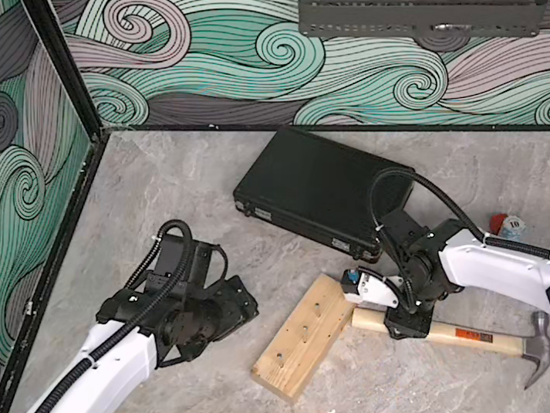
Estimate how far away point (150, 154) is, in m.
1.19
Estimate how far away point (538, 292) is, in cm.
56.5
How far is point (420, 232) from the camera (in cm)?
79.1
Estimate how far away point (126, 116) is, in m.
1.26
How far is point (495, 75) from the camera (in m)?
1.19
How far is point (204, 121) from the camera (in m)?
1.26
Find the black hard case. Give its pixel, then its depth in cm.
(309, 184), 129.6 cm
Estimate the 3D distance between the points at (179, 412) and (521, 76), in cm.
91.4
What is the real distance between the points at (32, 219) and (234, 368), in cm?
48.1
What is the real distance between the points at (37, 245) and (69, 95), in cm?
32.0
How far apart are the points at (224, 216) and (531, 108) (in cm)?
70.5
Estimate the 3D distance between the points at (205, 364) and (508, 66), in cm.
82.2
